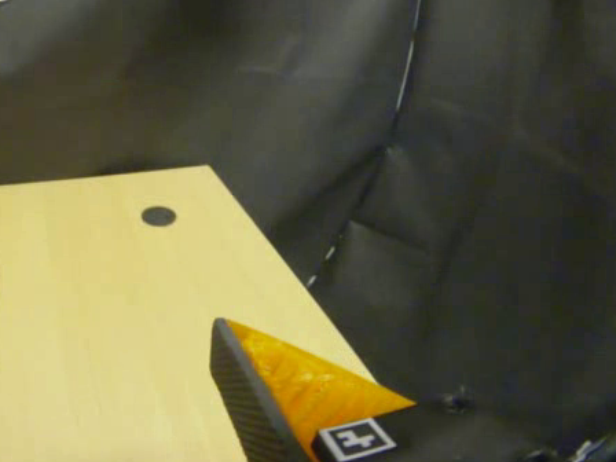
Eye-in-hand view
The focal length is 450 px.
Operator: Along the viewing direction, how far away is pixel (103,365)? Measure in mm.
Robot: About 429 mm.
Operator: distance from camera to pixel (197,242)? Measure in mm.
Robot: About 637 mm.
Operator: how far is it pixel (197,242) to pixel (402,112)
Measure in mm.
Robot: About 538 mm.
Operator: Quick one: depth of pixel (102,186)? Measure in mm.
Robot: About 694 mm.
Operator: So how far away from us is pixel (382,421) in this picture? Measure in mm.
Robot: About 96 mm.
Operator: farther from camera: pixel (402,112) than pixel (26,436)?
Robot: Yep.
